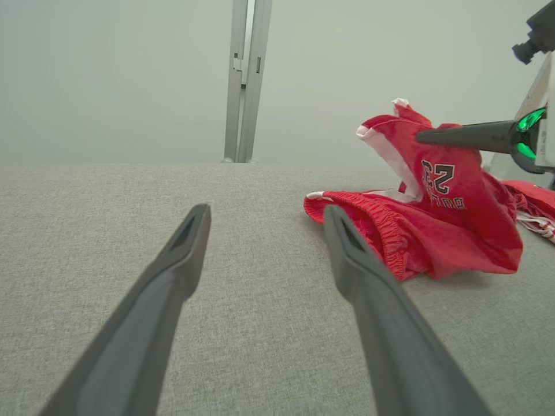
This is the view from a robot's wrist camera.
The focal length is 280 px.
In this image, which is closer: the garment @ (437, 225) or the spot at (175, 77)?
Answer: the garment @ (437, 225)
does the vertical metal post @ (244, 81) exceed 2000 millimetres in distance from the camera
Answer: no
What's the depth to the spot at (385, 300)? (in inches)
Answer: 2.9 inches
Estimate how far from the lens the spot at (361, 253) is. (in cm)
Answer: 8.8 centimetres
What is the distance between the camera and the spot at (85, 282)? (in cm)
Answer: 21.6 centimetres
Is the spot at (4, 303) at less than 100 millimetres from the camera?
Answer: no
